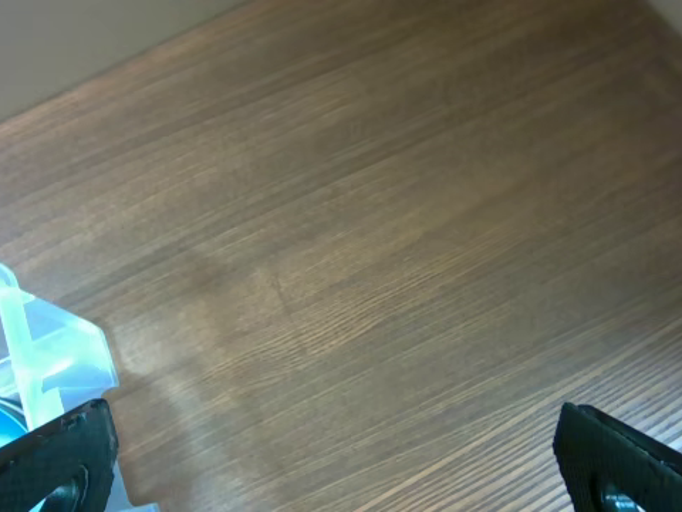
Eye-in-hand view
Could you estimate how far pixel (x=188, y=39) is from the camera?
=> Roughly 52.2 centimetres.
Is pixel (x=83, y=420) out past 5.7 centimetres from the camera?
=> yep
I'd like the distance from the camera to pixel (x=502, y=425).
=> It's 37.9 centimetres away.
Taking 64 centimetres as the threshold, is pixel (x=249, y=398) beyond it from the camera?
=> nope
